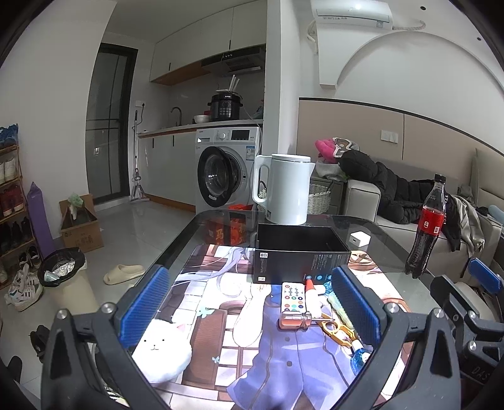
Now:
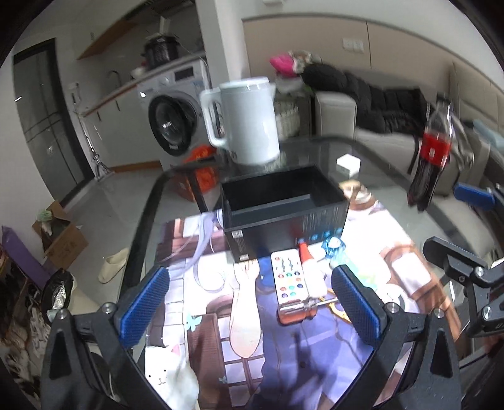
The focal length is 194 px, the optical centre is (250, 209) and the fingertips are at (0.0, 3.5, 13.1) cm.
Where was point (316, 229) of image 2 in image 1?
[322, 270]
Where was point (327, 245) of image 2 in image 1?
[328, 285]
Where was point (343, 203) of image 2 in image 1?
[346, 253]
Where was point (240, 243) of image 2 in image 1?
[263, 263]
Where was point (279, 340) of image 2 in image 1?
[274, 340]
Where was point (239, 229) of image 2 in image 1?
[266, 251]
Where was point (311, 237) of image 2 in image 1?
[317, 276]
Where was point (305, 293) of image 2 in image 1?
[303, 312]
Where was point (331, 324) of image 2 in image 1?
[320, 339]
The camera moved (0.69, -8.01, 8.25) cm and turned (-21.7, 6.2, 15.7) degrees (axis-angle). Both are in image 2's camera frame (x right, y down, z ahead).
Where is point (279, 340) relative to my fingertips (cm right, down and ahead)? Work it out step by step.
Same point in image 1: (274, 340)
Lens distortion: large, but it mostly cancels out here
Corrected for the turn = (274, 340) rotated by (21.7, -6.2, -15.7) degrees = (271, 245)
Disparity in y = 245 − 340 = -95 px
Pixels from centre = 245 − 209 = 36 px
Depth = (focal length × move down − pixels from centre × move ahead) / disparity = (194 × (-8.01) − 36 × 8.25) / (-95) = (-1553.94 − 297) / (-95) = -1850.94 / (-95) = 19.5 cm
Right of the camera ≈ 3.5 cm
Down from the camera ≈ 15.8 cm
From the fingertips = (right, down, depth) − fingertips = (3.5, 15.8, 19.5) − (0.0, 3.5, 13.1) = (3.5, 12.3, 6.4) cm
If I closed now, would that point be between the fingertips? no
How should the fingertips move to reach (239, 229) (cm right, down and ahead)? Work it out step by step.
Same point in image 1: (266, 251)
Lens distortion: small
Corrected for the turn = (266, 251) rotated by (21.7, -6.2, -15.7) degrees = (246, 174)
Disparity in y = 174 − 229 = -55 px
Pixels from centre = 174 − 209 = -35 px
Depth = (focal length × move down − pixels from centre × move ahead) / disparity = (194 × (-8.01) − (-35) × 8.25) / (-55) = (-1553.94 − (-288.75)) / (-55) = -1265.19 / (-55) = 23.0 cm
Right of the camera = (x − centre x) × depth / focal length = (239 − 250) × 23.0 / 194 = -1.3 cm
Down from the camera = (y − centre y) × depth / focal length = (229 − 209) × 23.0 / 194 = 2.4 cm
From the fingertips = (right, down, depth) − fingertips = (-1.3, 2.4, 23.0) − (0.0, 3.5, 13.1) = (-1.3, -1.1, 9.9) cm
If I closed now, would that point be between the fingertips? no
